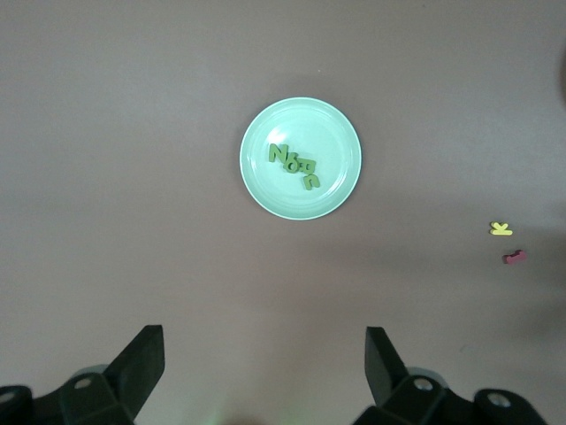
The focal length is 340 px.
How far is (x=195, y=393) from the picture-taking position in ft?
2.260

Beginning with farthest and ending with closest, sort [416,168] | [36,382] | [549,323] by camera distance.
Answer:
[36,382] → [549,323] → [416,168]

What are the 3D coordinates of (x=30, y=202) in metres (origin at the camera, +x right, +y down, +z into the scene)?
(-0.467, -0.026, 0.621)

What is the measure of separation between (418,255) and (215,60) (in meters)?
0.484

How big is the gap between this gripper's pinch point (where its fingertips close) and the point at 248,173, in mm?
437

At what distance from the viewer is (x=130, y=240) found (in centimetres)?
62.8

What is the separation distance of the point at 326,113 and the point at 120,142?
14.10 inches

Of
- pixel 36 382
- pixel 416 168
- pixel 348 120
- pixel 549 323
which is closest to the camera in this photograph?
pixel 348 120

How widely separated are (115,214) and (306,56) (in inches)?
17.07

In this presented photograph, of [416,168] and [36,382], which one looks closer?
[416,168]

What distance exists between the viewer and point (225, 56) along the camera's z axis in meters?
0.559

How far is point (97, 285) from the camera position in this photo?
0.649m

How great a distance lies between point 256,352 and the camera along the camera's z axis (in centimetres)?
66.5

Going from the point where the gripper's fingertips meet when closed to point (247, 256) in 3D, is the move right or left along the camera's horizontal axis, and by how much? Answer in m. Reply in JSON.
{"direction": "left", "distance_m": 0.060}

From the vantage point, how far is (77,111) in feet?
1.921

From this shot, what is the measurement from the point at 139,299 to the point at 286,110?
0.444 m

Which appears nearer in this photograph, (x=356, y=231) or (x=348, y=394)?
(x=356, y=231)

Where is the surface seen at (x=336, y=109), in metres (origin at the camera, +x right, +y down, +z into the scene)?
(0.084, -0.178, 0.569)

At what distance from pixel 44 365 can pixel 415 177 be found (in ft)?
2.645

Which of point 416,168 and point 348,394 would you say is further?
point 348,394

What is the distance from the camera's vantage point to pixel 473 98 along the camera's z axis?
0.557 m

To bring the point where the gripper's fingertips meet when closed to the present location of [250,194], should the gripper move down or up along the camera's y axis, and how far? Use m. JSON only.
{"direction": "up", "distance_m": 0.101}

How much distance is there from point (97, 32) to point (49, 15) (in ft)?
0.263

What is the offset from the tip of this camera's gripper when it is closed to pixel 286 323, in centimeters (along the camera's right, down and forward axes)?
(1.2, 14.1, 48.6)

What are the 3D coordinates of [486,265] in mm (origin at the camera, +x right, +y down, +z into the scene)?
(361, 88, 612)

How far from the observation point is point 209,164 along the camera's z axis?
59.5 centimetres

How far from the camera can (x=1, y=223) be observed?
2.072 ft
